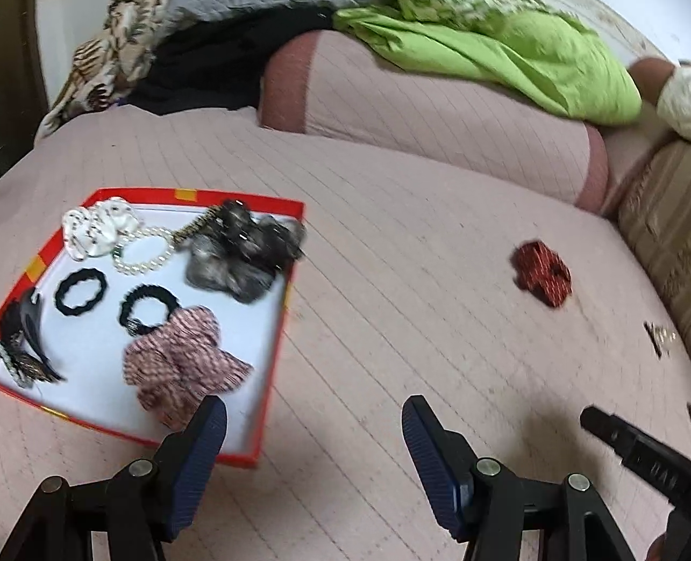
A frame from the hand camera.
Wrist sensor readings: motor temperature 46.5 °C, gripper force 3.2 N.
What's the distance to the dark grey scrunchie at (x=236, y=257) from the camera position, in centimetres?
=> Approx. 24.3 cm.
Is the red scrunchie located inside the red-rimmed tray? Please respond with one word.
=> No
What distance is the point at (x=371, y=463) from the camera at, in centimetres?
=> Approx. 19.2 cm.
Say how far the dark grey scrunchie at (x=236, y=257) is from the red scrunchie at (x=540, y=273). (Unit: centimetres)
=> Approx. 32.9 cm.
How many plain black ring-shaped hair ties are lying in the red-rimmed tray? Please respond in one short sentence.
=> There are two black ring-shaped hair ties in the tray.
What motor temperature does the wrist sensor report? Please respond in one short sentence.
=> The reported motor temperature is 46.5 °C.
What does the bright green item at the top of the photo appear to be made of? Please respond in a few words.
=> Soft woven fabric
